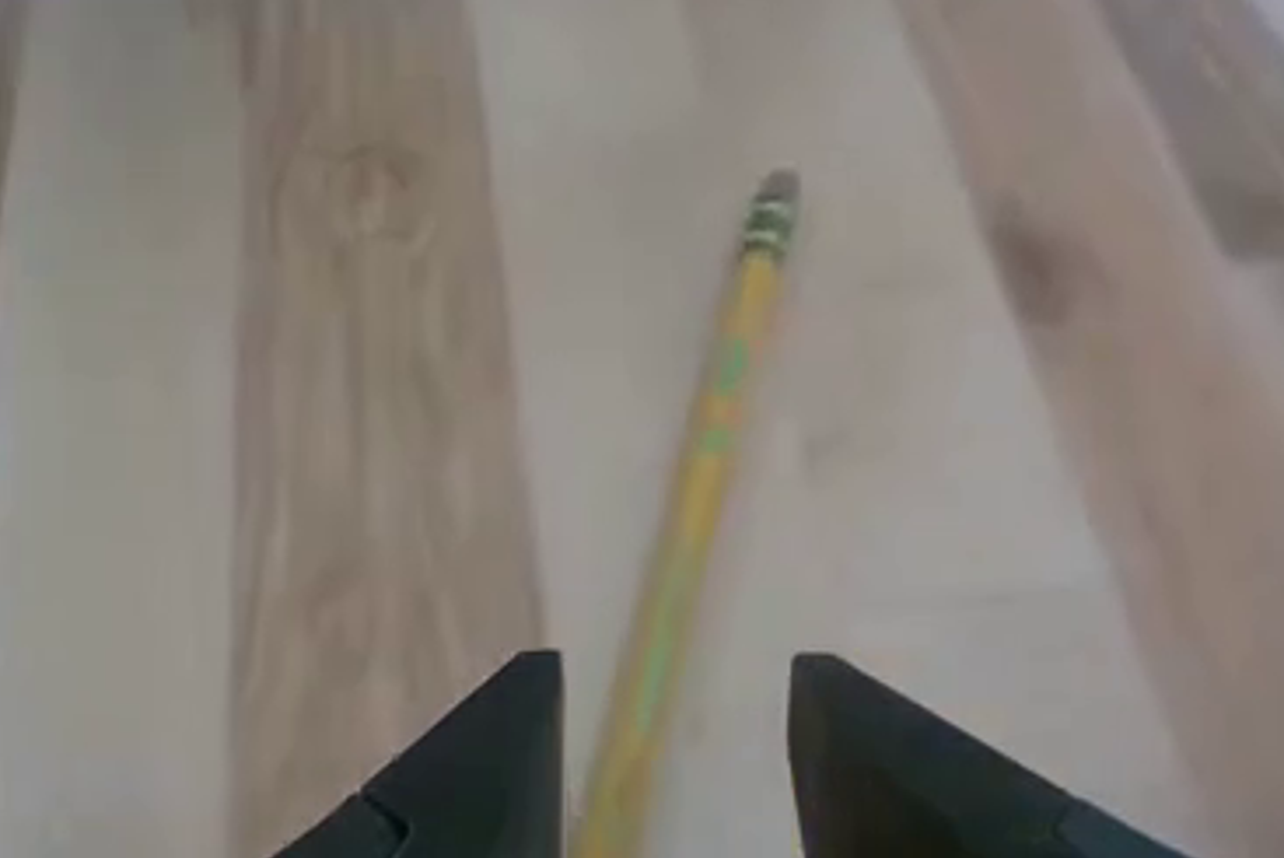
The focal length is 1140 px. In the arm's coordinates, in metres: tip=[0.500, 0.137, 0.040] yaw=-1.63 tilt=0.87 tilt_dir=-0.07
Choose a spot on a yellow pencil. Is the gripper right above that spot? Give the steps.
Yellow pencil: at (642, 702)
Spot straight below the gripper: (640, 825)
Gap right in the image ≈ 0.001 m
Gap up in the image ≈ 0.018 m
Image right, in the arm's axes = (cos(yaw), sin(yaw)) = (cos(-1.63), sin(-1.63)) = (-0.059, -0.998)
Image up, in the arm's axes = (-sin(yaw), cos(yaw)) = (0.998, -0.059)
Move = gap right × image right + gap up × image up = 0.001 × (-0.059, -0.998) + 0.018 × (0.998, -0.059) = (0.018, -0.002) m
Goal = tip + move = (0.500, 0.137) + (0.018, -0.002) = (0.518, 0.135) m
Length of the move = √(0.018² + (-0.002)²) = 0.018 m
Lined up (within 0.02 m)? 0.018 < 0.02, so yes
